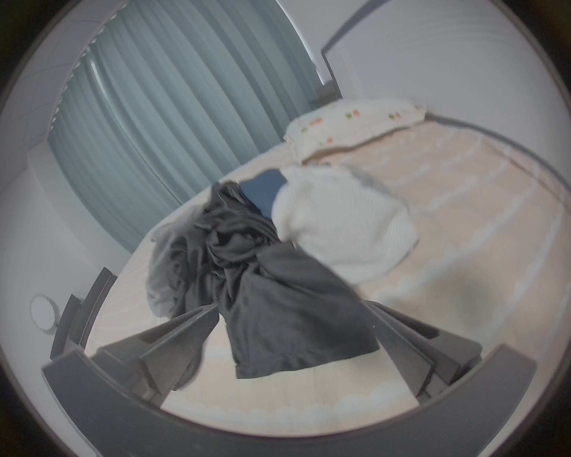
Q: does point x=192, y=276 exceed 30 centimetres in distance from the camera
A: no
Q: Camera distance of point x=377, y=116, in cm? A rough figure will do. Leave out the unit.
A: 33
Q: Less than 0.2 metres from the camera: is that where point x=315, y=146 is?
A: no
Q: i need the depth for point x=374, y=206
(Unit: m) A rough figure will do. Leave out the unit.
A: 0.13
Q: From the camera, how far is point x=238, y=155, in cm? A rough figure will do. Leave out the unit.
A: 123
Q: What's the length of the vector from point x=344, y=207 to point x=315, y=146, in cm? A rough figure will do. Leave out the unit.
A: 31
